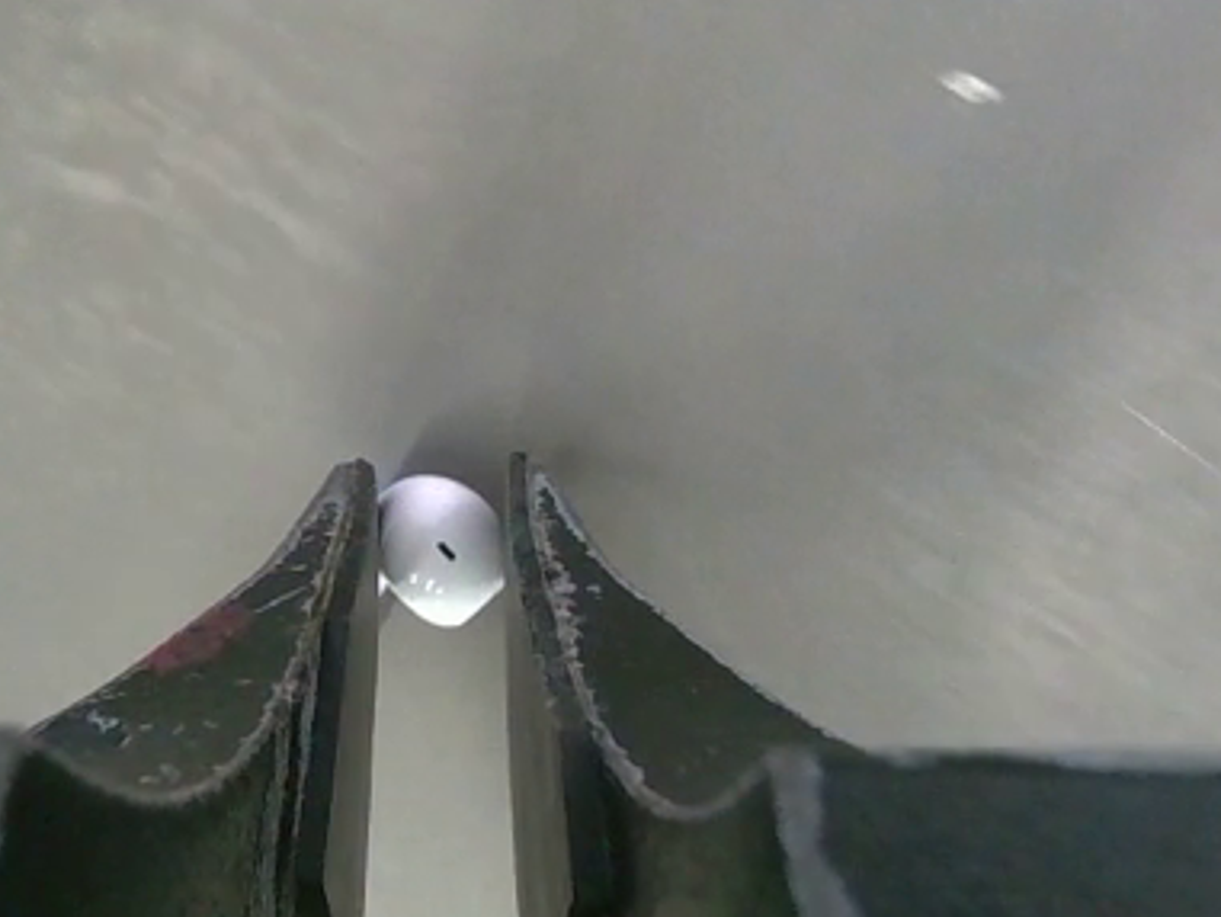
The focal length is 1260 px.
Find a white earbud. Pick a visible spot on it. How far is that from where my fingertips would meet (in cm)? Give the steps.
Where the fingertips would meet: at (448, 492), depth ≈ 14.9 cm
White earbud: at (440, 533), depth ≈ 14.9 cm
Forward = object depth − fingertip depth = 14.9 − 14.9 = 0.0 cm
Right of the fingertips ≈ -0.1 cm
Down from the fingertips ≈ 0.5 cm
Distance = √(forward² + right² + down²) = √(0.0² + (-0.1)² + 0.5²) = 0.5 cm
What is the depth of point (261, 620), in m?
0.097
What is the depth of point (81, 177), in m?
0.157
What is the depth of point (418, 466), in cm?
15.6
